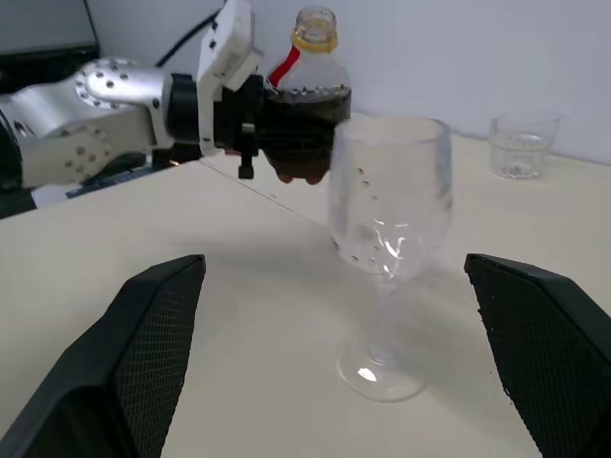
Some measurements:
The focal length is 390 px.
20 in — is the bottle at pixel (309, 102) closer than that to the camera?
Yes

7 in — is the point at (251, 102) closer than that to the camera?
No

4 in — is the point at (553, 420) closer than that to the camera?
Yes

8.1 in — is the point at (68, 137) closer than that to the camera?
No

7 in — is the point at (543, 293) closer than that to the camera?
Yes

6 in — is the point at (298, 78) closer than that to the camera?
No

